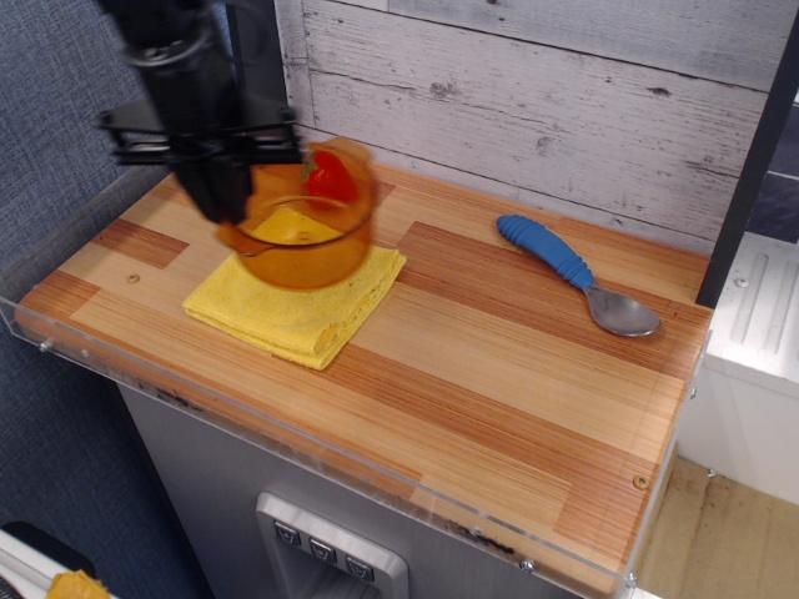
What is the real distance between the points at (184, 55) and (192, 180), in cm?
7.8
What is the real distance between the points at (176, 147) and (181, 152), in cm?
0.5
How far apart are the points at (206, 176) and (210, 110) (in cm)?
5.5
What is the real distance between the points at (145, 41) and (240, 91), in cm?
6.3
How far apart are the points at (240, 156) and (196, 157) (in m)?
0.026
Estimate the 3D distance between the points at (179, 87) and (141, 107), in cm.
4.7
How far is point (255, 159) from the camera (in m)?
0.394
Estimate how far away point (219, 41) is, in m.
0.372
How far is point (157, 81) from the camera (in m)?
0.351
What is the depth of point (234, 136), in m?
0.385
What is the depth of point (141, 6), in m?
0.320
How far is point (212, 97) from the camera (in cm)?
36.5
